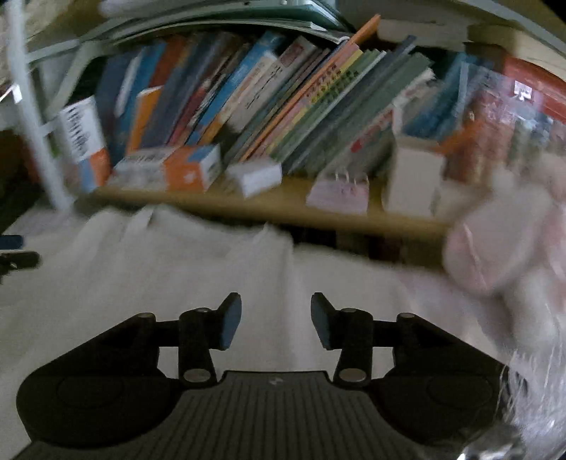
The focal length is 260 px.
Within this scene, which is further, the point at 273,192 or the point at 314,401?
the point at 273,192

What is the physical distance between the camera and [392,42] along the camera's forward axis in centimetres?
21.5

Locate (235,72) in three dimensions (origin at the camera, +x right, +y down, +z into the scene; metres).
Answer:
(-0.042, -0.177, 0.246)

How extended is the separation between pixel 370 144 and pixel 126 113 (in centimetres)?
33.2

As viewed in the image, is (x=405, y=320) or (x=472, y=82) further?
(x=472, y=82)

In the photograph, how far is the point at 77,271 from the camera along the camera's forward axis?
262 millimetres

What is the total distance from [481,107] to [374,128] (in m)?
0.128

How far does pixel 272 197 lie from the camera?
287 millimetres

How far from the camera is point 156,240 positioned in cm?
29.0

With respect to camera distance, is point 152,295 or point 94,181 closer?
point 152,295

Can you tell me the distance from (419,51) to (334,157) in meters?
0.167

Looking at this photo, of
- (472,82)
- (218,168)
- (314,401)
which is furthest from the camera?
(218,168)

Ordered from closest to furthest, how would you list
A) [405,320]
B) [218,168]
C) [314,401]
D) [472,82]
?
[314,401] < [405,320] < [472,82] < [218,168]

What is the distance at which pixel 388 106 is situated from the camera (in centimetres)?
23.4

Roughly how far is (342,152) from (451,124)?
130 millimetres

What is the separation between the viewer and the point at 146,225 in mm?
308

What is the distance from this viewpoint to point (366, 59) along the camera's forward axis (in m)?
0.214

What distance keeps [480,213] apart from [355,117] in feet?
0.529

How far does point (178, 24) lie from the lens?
0.191 meters

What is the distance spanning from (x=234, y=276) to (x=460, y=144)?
247mm

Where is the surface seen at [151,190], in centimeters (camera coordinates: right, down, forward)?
(-16.0, -5.9, 31.6)

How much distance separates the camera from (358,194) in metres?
0.279

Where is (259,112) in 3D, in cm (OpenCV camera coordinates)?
(-1.7, -14.5, 28.9)
